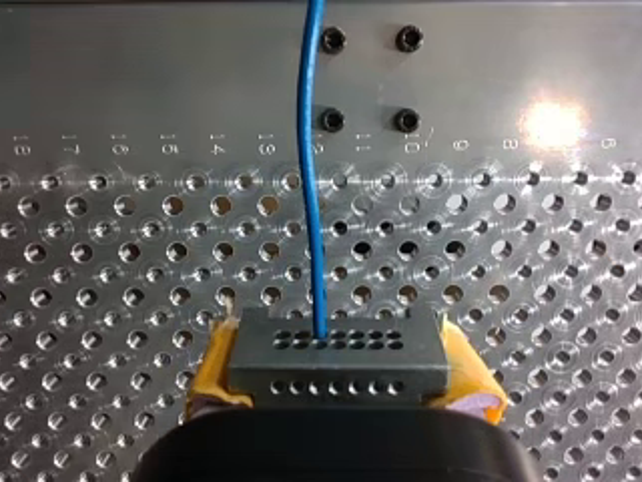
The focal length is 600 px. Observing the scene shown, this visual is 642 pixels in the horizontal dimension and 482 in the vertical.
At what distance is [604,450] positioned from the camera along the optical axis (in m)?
0.28

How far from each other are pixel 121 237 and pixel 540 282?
18.2cm

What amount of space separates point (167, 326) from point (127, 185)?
64 millimetres

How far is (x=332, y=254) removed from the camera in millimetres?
261

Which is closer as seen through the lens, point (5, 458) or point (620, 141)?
point (620, 141)

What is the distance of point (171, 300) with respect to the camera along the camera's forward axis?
0.27m

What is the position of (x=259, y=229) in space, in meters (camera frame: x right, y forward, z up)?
(-0.026, 0.259, 0.005)

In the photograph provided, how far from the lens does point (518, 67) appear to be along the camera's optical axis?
0.794 ft

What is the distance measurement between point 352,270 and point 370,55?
0.291 feet

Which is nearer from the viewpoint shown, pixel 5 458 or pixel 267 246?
pixel 267 246

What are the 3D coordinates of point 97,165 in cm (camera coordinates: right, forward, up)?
(-9.2, 25.3, 3.1)

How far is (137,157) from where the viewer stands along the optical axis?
252mm

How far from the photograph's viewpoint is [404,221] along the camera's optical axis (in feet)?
0.84

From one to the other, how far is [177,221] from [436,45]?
0.420 feet

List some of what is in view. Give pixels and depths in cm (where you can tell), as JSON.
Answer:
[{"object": "bench", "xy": [552, 302], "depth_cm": 26.5}, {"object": "blue cable", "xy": [309, 169]}, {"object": "dark grey connector", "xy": [338, 348]}]

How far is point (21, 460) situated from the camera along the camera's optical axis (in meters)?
0.29

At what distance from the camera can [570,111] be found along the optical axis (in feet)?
0.81

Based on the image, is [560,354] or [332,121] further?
[560,354]
